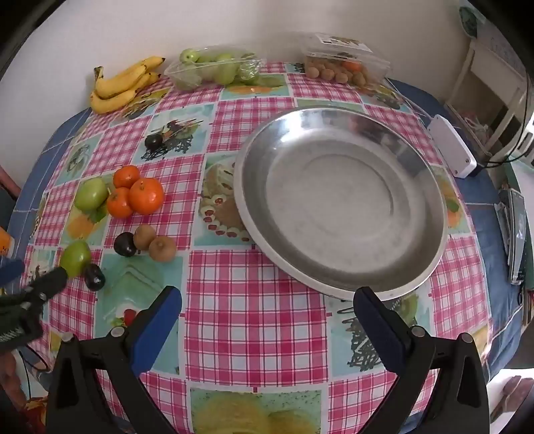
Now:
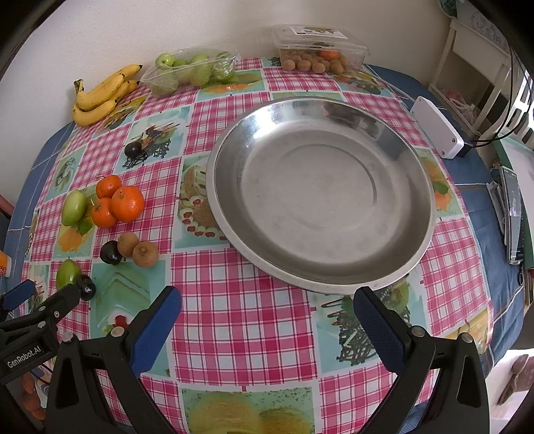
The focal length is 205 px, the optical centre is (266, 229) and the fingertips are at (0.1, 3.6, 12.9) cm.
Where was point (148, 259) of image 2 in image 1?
[165, 254]
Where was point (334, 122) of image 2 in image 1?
[357, 134]
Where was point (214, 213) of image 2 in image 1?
[240, 212]
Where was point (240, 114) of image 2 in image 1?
[264, 117]
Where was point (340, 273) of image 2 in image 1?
[356, 281]
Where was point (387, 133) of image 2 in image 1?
[408, 151]
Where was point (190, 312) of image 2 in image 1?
[206, 311]
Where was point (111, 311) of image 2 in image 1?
[120, 304]
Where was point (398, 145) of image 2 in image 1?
[417, 162]
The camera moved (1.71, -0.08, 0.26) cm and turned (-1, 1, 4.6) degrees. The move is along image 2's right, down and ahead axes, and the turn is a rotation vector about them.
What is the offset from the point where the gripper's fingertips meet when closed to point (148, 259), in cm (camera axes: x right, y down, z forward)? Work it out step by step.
Same point in image 1: (165, 254)
Lens distortion: too large to triangulate
Depth by eye ≈ 16.0 cm
Right of the camera ≈ -10.5 cm
Down from the camera ≈ 2.6 cm
From the fingertips = (right, down, depth) - fingertips = (-10.5, 2.6, 16.0) - (0.1, 3.6, 12.9) = (-10.6, -1.0, 3.1) cm
Between the fingers? no
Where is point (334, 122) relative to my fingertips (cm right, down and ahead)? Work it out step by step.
Same point in image 1: (357, 134)
Lens distortion: too large to triangulate
Depth by eye ≈ 22.1 cm
Right of the camera ≈ 8.6 cm
Down from the camera ≈ -13.4 cm
From the fingertips = (right, down, depth) - fingertips = (8.6, -13.4, 22.1) - (0.1, 3.6, 12.9) = (8.5, -17.0, 9.2) cm
Between the fingers? no
